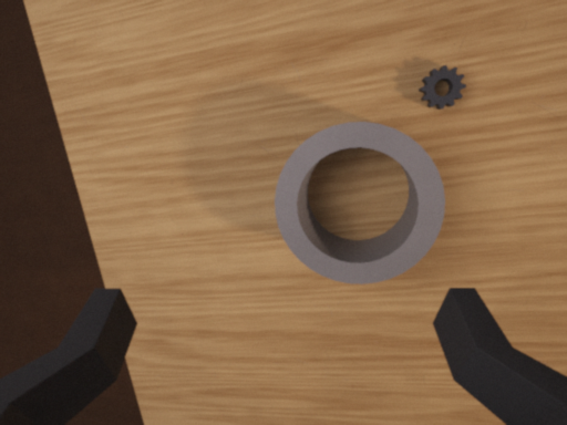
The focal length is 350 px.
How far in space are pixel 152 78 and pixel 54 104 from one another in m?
0.10

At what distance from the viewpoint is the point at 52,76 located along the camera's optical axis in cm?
30.0

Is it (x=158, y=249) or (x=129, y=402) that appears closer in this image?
(x=158, y=249)

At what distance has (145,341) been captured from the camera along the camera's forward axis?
0.35m

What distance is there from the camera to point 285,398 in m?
0.33

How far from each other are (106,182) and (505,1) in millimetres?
330

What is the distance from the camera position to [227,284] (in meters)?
0.31

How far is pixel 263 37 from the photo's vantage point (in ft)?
0.84

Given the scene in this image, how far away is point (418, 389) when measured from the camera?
0.30 meters

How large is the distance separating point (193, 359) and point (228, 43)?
0.940ft

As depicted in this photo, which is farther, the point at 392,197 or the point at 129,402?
the point at 129,402

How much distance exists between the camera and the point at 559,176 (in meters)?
0.24

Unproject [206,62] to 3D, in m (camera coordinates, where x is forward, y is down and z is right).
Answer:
(0.269, -0.116, -0.059)

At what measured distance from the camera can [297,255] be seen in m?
0.24

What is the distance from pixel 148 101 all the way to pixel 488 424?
390 mm

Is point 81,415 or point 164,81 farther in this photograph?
point 81,415

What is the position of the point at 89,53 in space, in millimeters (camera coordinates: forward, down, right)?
(288, -131, -160)

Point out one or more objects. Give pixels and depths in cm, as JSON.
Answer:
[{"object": "gear", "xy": [450, 80], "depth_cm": 22.6}]
